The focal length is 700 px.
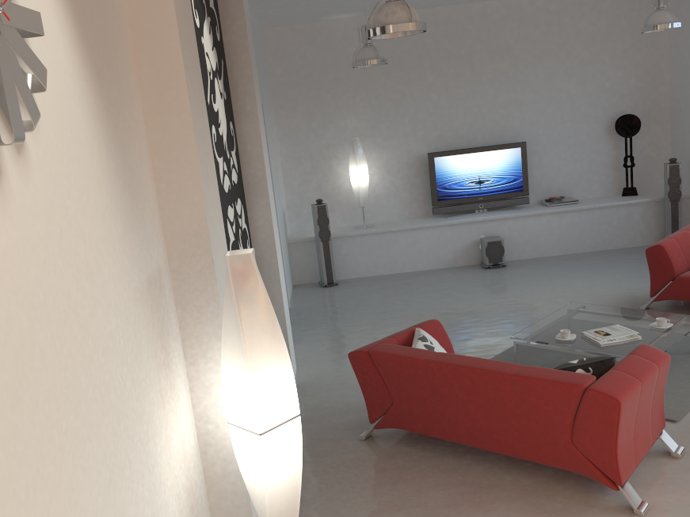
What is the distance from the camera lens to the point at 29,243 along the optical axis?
5.67ft

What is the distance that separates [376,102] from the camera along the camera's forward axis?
9.88m

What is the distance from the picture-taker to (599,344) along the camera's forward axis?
5463mm

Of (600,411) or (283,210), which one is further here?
(283,210)

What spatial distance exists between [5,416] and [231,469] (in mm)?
1877

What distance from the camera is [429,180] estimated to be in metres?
10.1

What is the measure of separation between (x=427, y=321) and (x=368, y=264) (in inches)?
178

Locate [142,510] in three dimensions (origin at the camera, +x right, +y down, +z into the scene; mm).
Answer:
(-684, 854, 2354)

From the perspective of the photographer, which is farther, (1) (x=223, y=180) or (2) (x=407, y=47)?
(2) (x=407, y=47)

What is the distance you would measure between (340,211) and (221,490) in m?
7.14

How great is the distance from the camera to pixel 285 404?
291 cm

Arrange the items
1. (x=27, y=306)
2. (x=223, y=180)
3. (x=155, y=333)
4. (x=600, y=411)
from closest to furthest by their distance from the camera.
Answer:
(x=27, y=306), (x=155, y=333), (x=600, y=411), (x=223, y=180)

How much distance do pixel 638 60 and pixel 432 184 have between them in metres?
3.29

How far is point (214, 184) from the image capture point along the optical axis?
130 inches

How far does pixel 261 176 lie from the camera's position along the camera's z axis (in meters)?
5.78

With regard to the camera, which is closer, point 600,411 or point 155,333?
point 155,333

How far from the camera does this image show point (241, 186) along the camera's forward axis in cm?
565

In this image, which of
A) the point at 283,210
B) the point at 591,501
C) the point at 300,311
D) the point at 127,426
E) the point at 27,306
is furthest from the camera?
the point at 283,210

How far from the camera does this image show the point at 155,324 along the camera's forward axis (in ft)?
9.05

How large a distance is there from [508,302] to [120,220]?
6032 millimetres

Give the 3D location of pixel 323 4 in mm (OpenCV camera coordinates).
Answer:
(-248, -2932, 8116)

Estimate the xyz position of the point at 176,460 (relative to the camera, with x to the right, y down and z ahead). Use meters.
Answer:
(-0.69, 0.82, 2.83)

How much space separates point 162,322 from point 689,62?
8.77 meters
